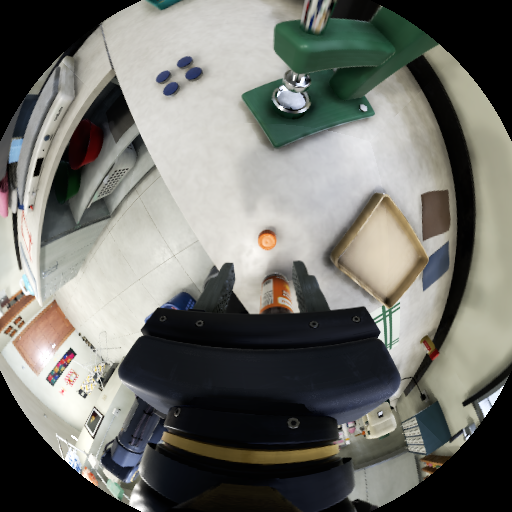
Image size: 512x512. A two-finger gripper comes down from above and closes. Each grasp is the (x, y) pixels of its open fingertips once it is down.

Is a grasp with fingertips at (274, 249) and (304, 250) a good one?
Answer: No

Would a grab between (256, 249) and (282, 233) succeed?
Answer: Yes

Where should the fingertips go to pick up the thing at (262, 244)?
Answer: [[252, 238], [283, 238]]

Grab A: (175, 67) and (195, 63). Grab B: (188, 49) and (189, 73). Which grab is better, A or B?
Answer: A

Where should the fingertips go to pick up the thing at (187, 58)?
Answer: [[182, 74], [188, 54]]

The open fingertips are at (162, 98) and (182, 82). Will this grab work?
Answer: Yes

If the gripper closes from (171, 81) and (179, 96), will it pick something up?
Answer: Yes

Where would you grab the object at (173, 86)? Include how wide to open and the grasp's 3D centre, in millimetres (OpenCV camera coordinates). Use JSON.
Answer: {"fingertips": [[163, 101], [182, 80]], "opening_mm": 48, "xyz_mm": [-137, -273, 157]}

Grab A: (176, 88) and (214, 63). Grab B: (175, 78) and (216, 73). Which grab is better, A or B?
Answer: B

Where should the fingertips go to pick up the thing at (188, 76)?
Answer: [[182, 77], [208, 73]]

